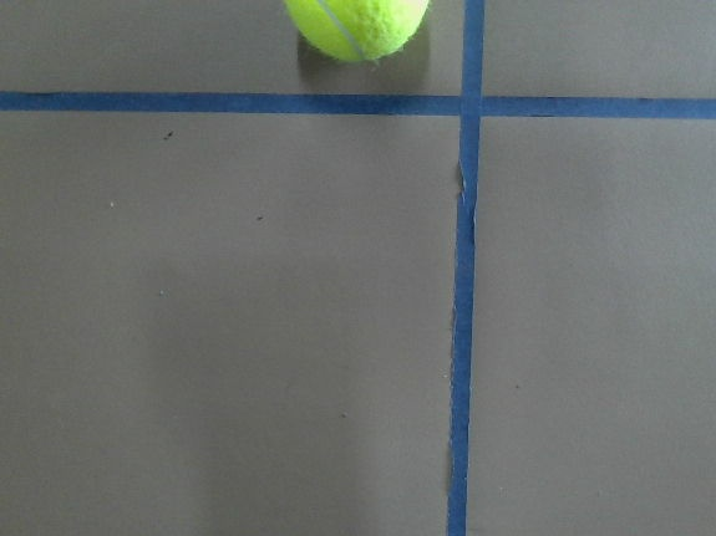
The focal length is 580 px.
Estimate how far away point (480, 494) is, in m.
0.313
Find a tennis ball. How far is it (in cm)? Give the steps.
Pixel: (350, 30)
Edge pixels: (299, 31), (415, 31)
Size in pixels = 415 - 299 = 116 px
Physical size ≈ 5.3 cm
Depth = focal length * physical size / size in pixels = 580 * 5.3 / 116 = 26.5 cm
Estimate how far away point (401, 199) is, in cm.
30.5
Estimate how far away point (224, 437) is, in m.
0.318
